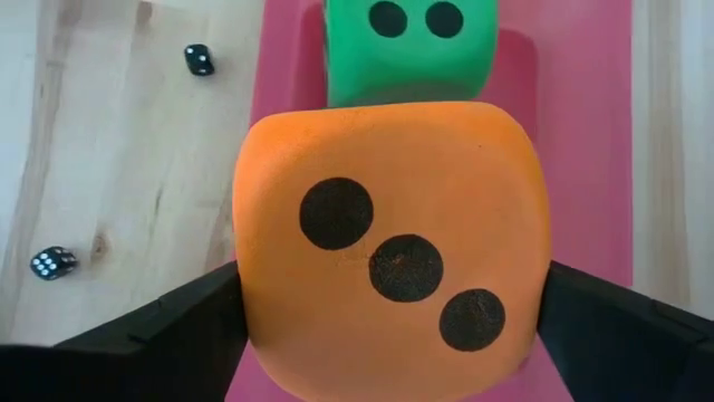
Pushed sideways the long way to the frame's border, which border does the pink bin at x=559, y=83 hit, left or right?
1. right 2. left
2
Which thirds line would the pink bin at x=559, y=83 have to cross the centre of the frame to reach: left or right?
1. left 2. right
1
